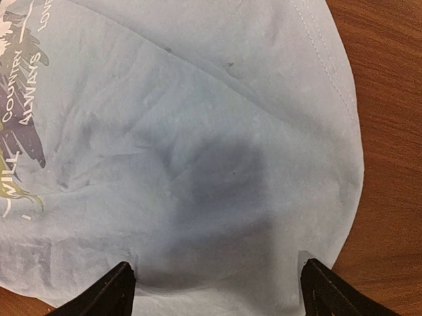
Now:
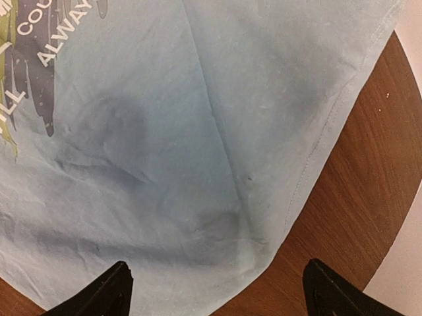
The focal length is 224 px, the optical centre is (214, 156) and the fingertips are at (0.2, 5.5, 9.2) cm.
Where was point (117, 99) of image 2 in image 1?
[83, 102]
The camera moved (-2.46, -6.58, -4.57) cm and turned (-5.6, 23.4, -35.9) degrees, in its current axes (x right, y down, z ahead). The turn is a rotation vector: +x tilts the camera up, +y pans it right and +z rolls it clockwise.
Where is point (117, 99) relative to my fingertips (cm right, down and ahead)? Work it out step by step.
Same point in image 1: (83, 102)
Lens distortion: too large to triangulate
Depth by eye ≈ 12.6 cm
Right of the camera ≈ -6.0 cm
Down from the camera ≈ -3.5 cm
From the fingertips = (right, down, depth) − fingertips = (-6.0, -3.5, 12.6) − (0.2, 5.5, 9.2) = (-6.2, -9.0, 3.4) cm
Would the fingertips close on that exact spot? no
